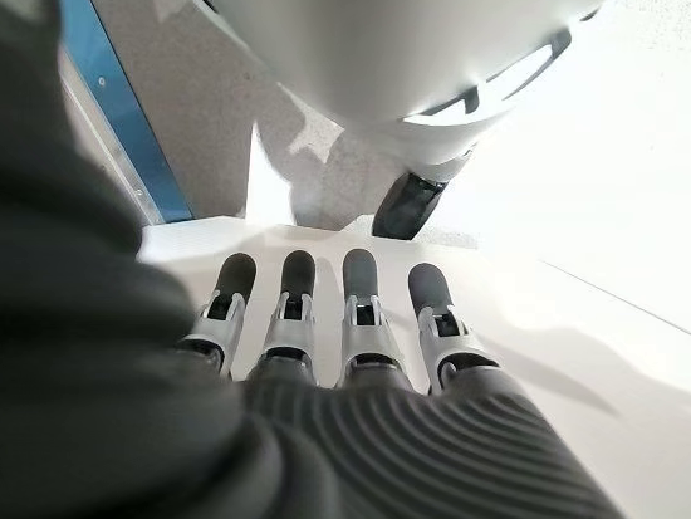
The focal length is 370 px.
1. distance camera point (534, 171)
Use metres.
0.578
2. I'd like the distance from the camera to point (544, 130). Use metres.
0.564
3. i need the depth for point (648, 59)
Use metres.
0.510
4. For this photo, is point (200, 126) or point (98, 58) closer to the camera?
point (98, 58)
